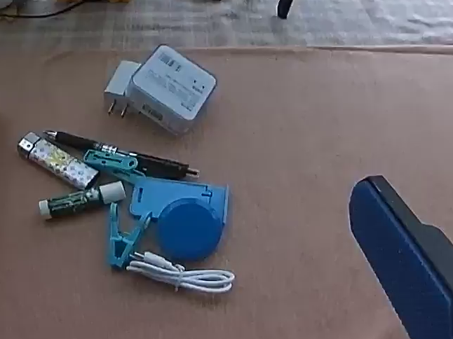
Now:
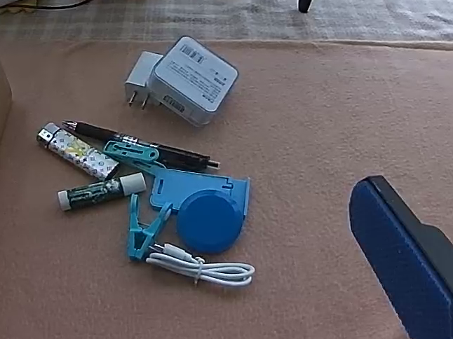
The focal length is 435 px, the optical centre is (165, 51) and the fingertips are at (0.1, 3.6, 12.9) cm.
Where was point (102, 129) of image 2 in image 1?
[81, 139]
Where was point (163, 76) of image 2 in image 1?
[142, 85]
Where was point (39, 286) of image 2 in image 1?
[22, 295]
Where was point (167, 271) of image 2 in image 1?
[148, 279]
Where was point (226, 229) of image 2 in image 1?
[205, 237]
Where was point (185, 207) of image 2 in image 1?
[165, 215]
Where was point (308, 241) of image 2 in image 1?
[288, 248]
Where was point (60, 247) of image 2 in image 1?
[42, 256]
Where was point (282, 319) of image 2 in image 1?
[263, 326]
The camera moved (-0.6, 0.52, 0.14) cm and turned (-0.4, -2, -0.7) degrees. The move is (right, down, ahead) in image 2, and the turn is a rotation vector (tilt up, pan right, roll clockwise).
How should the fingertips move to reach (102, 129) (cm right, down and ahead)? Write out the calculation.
Same point in image 1: (81, 139)
Lens distortion: small
With the camera's turn undone = (81, 139) rotated by (0.4, 2, 0.7) degrees = (96, 134)
Disparity in x = 96 - 102 = -6 px, too small to triangulate
Depth ≈ 38.1 cm
Right of the camera ≈ -5.7 cm
Down from the camera ≈ 7.0 cm
Offset = (right, down, depth) - fingertips = (-5.7, 7.0, 38.1) - (0.1, 3.6, 12.9) = (-5.8, 3.4, 25.2) cm
Between the fingers? no
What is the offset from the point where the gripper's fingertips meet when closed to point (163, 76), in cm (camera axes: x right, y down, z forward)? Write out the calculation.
Same point in image 1: (142, 85)
Lens distortion: small
With the camera's turn undone = (142, 85) rotated by (0.4, 2, 0.7) degrees = (157, 82)
Disparity in x = 157 - 163 = -6 px, too small to triangulate
Depth ≈ 38.1 cm
Right of the camera = (x - centre x) × depth / focal length = (163 - 165) × 38.1 / 435 = -0.2 cm
Down from the camera = (y - centre y) × depth / focal length = (76 - 51) × 38.1 / 435 = 2.2 cm
Offset = (right, down, depth) - fingertips = (-0.2, 2.2, 38.1) - (0.1, 3.6, 12.9) = (-0.3, -1.4, 25.2) cm
Between the fingers? no
